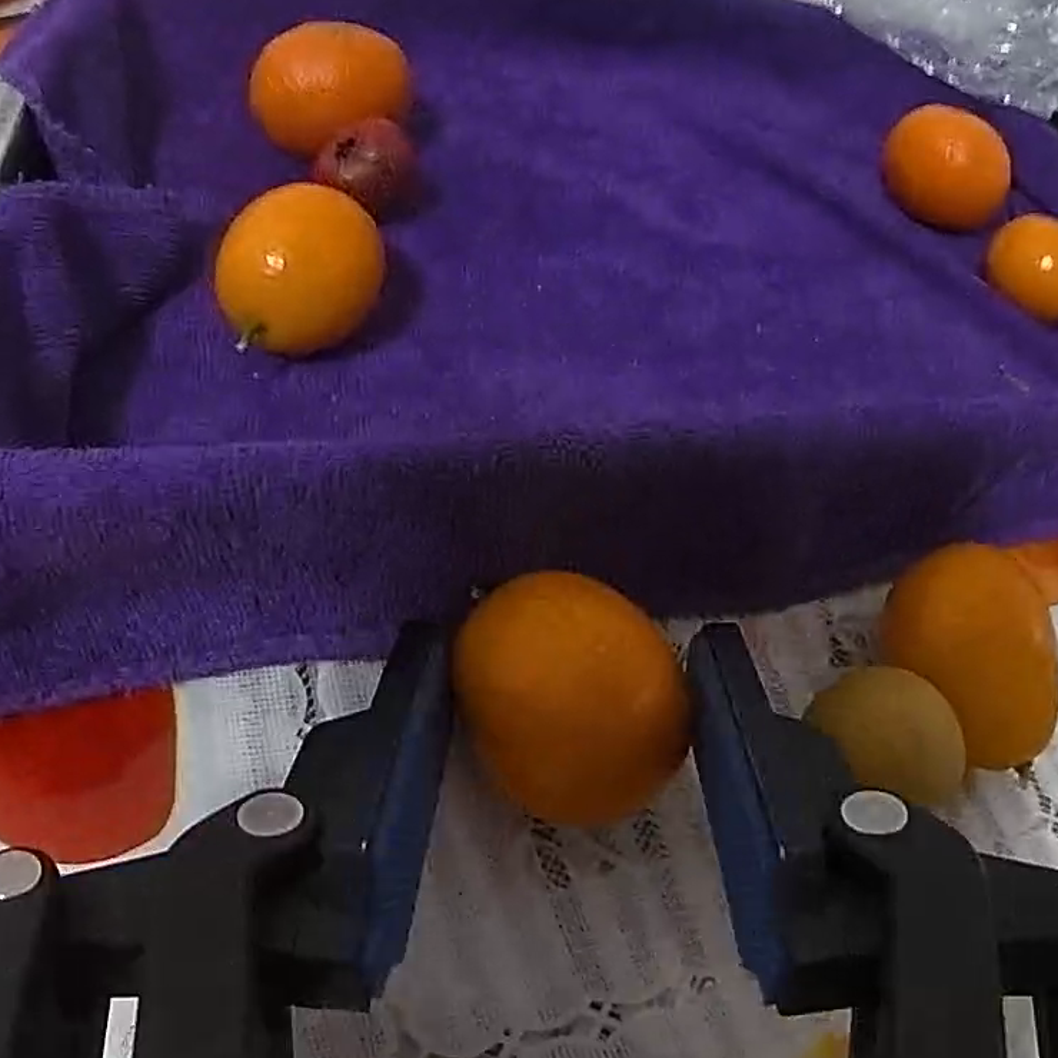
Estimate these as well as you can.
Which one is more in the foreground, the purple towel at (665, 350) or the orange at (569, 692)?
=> The orange.
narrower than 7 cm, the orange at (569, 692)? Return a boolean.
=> True
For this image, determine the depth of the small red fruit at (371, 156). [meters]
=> 0.188 m.
